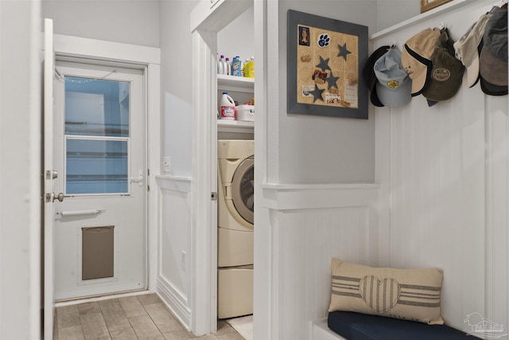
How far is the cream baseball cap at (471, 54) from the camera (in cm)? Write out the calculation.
Opposite edges: (482, 14), (468, 87)
Physical span ≈ 28.2 cm
Span in the image = sqrt((482 - 468)^2 + (87 - 14)^2) = 74 px
Focal length ≈ 390 px
Distance = focal length * physical span / span in the image = 390 * 28.2 / 74 = 148.6 cm
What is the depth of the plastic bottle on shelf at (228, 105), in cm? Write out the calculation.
Opposite edges: (226, 92), (226, 119)
Physical span ≈ 20.5 cm
Span in the image = 119 - 92 = 27 px
Distance = focal length * physical span / span in the image = 390 * 20.5 / 27 = 296.1 cm
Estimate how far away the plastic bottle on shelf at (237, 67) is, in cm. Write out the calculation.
Opposite edges: (236, 55), (236, 76)
Physical span ≈ 16.2 cm
Span in the image = 76 - 55 = 21 px
Distance = focal length * physical span / span in the image = 390 * 16.2 / 21 = 300.9 cm
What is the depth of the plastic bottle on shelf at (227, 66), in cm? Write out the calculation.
Opposite edges: (228, 57), (228, 75)
Physical span ≈ 13.6 cm
Span in the image = 75 - 57 = 18 px
Distance = focal length * physical span / span in the image = 390 * 13.6 / 18 = 294.7 cm
